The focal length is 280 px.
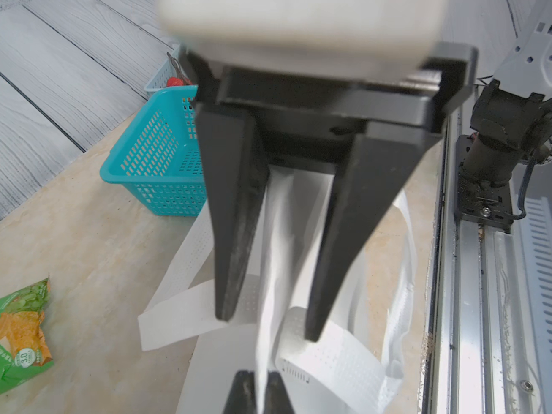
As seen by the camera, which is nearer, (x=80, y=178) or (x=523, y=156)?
(x=523, y=156)

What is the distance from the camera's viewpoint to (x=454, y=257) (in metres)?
0.395

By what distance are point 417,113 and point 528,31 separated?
381 mm

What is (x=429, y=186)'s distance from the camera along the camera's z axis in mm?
481

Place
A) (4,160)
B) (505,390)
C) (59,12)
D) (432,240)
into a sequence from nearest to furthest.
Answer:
(505,390) → (432,240) → (4,160) → (59,12)

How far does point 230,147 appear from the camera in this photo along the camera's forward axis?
0.090 meters

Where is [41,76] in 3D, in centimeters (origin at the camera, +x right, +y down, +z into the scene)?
(-45.8, -23.7, 51.9)

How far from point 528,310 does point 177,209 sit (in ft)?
1.508

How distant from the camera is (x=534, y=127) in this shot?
393mm

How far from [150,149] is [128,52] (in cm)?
35.6

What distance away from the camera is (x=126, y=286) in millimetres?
369

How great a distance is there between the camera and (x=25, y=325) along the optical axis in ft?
0.987

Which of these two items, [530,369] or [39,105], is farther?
[39,105]

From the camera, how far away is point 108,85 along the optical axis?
64.1 centimetres

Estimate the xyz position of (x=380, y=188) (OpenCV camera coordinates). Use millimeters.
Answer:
(31, -5, 91)

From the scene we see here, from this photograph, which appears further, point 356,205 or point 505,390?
point 505,390

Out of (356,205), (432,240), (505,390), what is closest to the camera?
(356,205)

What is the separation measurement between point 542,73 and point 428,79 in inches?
14.90

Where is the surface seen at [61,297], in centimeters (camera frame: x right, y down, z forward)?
(-29.7, 11.8, 36.0)

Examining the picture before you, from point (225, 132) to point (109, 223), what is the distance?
441 millimetres

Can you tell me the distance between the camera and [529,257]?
0.386 meters

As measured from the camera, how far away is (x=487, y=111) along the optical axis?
0.407 m

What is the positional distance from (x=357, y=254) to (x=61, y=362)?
385mm
